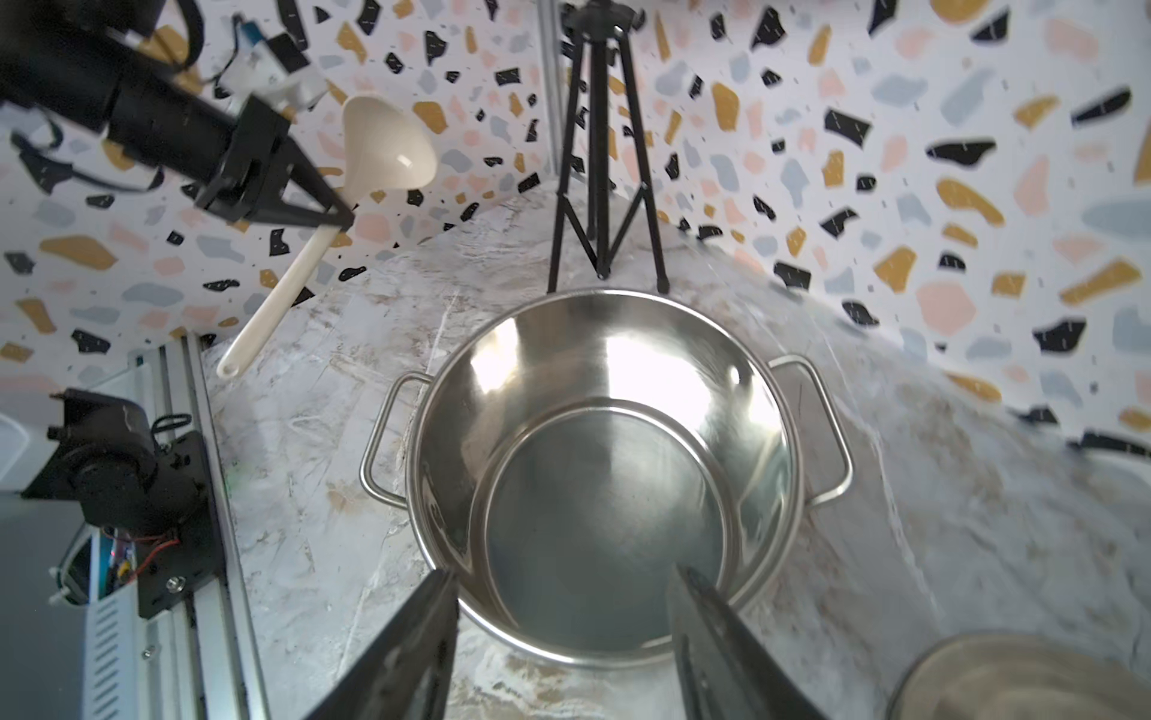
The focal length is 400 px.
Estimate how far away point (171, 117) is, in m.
0.274
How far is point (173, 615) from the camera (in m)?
0.381
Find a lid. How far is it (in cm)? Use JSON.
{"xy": [993, 676], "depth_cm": 30.6}
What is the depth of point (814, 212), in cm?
53.0
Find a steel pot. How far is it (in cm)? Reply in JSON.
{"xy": [605, 458], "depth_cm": 44.1}
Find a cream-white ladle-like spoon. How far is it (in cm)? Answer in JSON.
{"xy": [389, 151], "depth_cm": 37.5}
